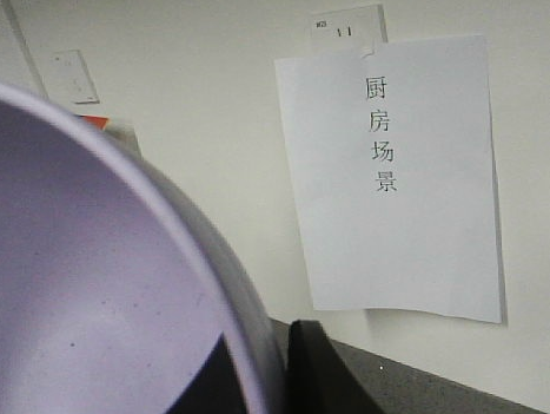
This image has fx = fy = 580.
### Give me the range from the camera to point column 45, row 51. (in centimeters)
104.0 centimeters

### Estimate the distance that separates point column 123, row 264 and point column 392, row 98. (in centimeters)
50.0 centimeters

### the depth at point column 474, row 328? (in centimeters)
66.6 centimeters

### Would you say point column 392, row 98 sits under 99 centimeters away from the camera?
yes

### How long would a straight line from point column 331, row 286 to point column 528, row 216 be? (in centimeters)
28.7 centimeters

### Point column 77, row 164 — depth? (in centimeters)
13.8 centimeters

### How far is point column 45, row 51 to point column 77, row 164? (in centimeters)
100.6 centimeters

### Checking: how far is point column 123, row 264 from my camera right now? (in centimeters)
15.5 centimeters

